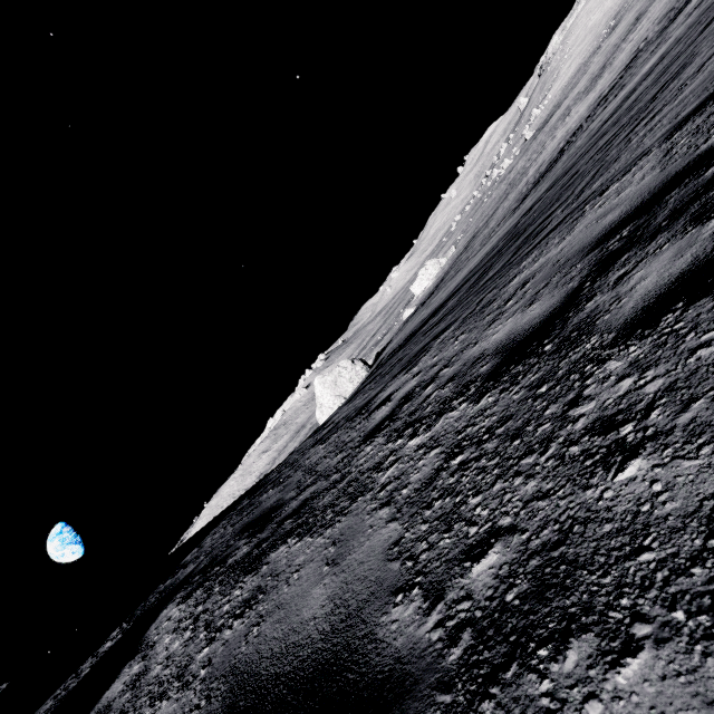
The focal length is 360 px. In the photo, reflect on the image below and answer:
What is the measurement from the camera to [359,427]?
5.28 m

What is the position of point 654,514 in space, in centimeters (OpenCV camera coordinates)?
(77, 41, 93)

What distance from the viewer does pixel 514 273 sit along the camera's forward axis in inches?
200

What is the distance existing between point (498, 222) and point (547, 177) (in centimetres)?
822

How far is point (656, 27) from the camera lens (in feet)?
84.7

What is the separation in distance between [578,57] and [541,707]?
104 m

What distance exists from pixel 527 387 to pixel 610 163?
671 cm

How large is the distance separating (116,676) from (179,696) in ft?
7.09

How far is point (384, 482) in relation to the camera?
278 centimetres

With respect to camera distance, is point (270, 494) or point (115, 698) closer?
point (115, 698)

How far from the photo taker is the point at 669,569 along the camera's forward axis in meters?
0.81

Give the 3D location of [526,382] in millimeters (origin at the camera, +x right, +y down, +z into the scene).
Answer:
(1044, 155, 2205)

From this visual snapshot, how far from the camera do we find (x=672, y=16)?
23.2 metres

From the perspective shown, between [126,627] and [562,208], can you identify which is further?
[562,208]

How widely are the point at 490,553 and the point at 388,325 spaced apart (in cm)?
6284

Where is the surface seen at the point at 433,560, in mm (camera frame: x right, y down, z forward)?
(328, 874, 1532)

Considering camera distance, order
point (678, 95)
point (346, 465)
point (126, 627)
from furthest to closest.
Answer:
point (678, 95), point (126, 627), point (346, 465)

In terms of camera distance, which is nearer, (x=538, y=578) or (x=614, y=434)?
(x=538, y=578)

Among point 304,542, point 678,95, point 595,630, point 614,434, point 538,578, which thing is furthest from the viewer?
point 678,95

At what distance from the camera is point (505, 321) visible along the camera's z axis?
3568mm

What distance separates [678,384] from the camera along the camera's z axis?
120 cm

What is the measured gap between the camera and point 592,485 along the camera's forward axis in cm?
116

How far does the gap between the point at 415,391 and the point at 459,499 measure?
2.56 metres
